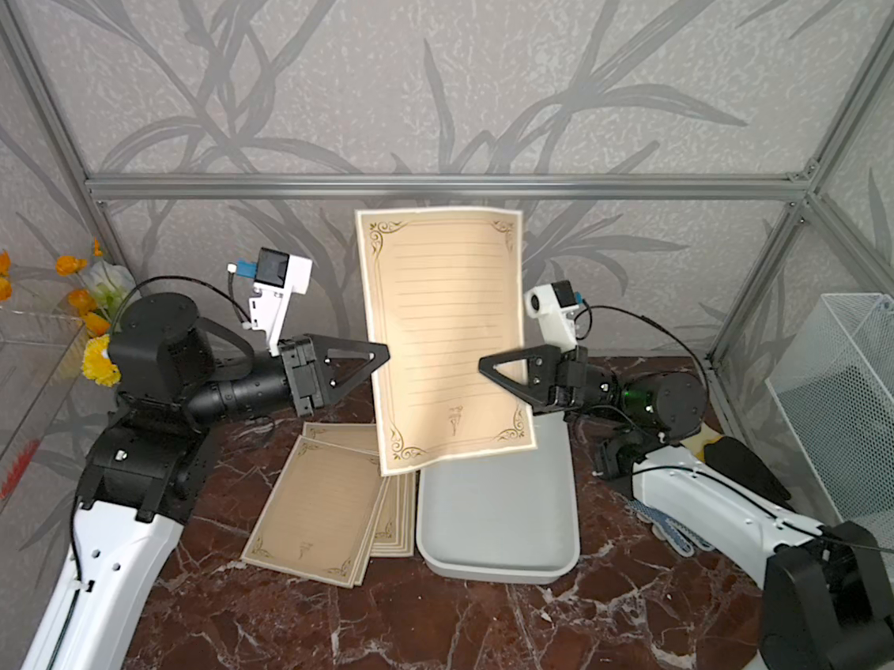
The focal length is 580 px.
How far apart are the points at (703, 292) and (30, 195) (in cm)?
118.5
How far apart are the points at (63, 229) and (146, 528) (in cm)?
74.3
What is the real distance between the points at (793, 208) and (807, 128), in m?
0.125
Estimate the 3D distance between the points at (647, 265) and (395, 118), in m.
0.550
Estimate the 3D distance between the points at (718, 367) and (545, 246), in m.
0.502
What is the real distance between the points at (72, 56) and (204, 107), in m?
0.182
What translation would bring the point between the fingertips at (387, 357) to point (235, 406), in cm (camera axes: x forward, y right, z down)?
-5.1, -12.8, 4.6
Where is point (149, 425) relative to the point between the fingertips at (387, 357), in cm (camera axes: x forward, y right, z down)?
-7.3, -19.2, 6.2
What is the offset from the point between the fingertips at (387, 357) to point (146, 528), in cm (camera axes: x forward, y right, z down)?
-12.8, -16.9, 13.5
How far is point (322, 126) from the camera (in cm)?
90.8
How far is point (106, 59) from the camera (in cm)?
82.7
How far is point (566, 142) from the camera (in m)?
0.931
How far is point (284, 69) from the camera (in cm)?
84.8
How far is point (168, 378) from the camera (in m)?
0.439
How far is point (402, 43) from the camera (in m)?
0.825
